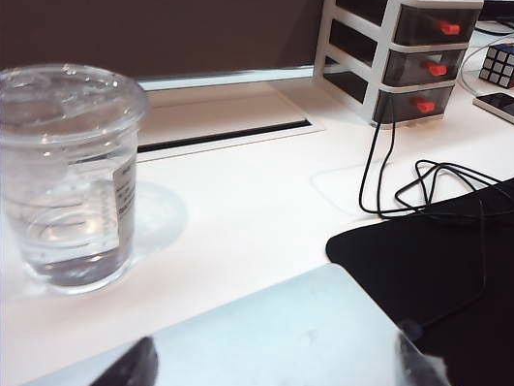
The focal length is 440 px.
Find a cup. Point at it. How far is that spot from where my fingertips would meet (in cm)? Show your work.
Where the fingertips would meet: at (274, 353), depth ≈ 9.5 cm
Cup: at (69, 116), depth ≈ 23.5 cm
Ahead = object depth − fingertip depth = 23.5 − 9.5 = 14.0 cm
Right of the fingertips ≈ -12.3 cm
Down from the fingertips ≈ -7.0 cm
Total distance = √(ahead² + right² + down²) = √(14.0² + (-12.3)² + (-7.0)²) = 19.9 cm
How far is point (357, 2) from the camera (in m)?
0.54
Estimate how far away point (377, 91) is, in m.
0.54
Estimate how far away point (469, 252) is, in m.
0.37
